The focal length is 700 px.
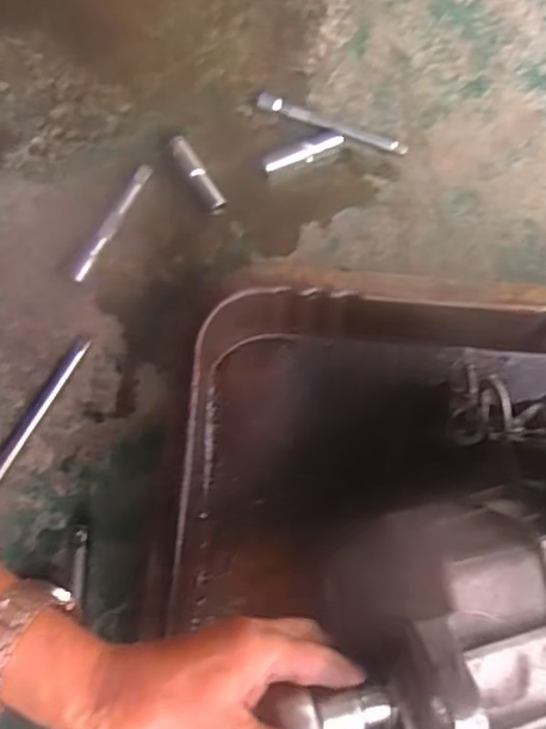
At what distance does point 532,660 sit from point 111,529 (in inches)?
13.25

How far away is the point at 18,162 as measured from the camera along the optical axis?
0.651 m

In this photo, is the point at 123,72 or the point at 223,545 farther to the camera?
the point at 123,72

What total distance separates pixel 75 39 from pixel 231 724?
620 millimetres

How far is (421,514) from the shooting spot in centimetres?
45.0

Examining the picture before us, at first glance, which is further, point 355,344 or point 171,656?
point 355,344

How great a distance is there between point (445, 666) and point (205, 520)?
0.266m

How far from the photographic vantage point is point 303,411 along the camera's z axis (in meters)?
0.599

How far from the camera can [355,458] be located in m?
0.589

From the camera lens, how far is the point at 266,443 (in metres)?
0.597

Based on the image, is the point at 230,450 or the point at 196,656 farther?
the point at 230,450

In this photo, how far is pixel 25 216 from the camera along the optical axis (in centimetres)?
63.7

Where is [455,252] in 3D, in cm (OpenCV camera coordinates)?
(17.3, -10.6, 64.6)

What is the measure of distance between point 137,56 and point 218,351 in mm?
320

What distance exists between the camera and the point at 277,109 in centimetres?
66.8

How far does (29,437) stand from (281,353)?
22.1 centimetres

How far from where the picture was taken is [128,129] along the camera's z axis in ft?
2.184

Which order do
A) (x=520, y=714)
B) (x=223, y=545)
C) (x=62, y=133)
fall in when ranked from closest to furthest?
1. (x=520, y=714)
2. (x=223, y=545)
3. (x=62, y=133)

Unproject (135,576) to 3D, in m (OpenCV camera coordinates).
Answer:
(-0.106, 0.163, 0.568)

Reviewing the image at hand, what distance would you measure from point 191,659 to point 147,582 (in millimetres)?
242

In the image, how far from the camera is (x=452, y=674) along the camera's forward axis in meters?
0.351

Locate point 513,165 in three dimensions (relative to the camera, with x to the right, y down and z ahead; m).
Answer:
(0.236, -0.196, 0.663)

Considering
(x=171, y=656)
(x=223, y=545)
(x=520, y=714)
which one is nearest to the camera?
(x=171, y=656)
